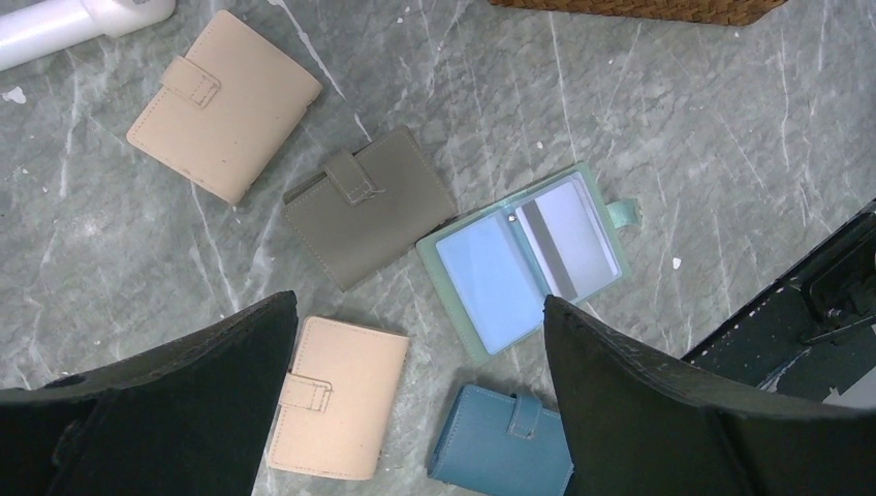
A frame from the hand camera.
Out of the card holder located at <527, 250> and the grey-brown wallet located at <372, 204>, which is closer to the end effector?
The grey-brown wallet.

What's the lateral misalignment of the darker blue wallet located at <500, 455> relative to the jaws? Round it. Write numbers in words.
Right: five centimetres.

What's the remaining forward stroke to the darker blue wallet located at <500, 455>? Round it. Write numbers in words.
One centimetre.

